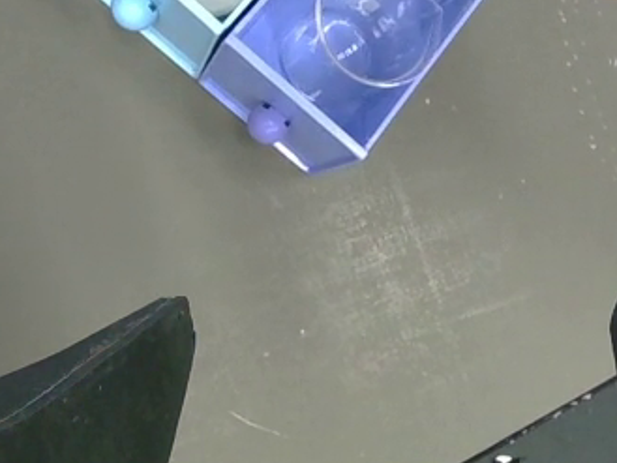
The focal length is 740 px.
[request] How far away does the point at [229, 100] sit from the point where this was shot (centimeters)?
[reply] That's 36.2 centimeters.
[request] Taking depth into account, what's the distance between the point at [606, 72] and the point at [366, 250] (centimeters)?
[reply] Looks like 19.3 centimeters.
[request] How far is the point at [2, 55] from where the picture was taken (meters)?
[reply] I'd say 0.344 meters.
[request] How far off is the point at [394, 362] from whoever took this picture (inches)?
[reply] I'd estimate 15.2 inches.
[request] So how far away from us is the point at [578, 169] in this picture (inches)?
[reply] About 16.7 inches.
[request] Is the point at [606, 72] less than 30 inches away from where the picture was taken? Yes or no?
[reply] Yes
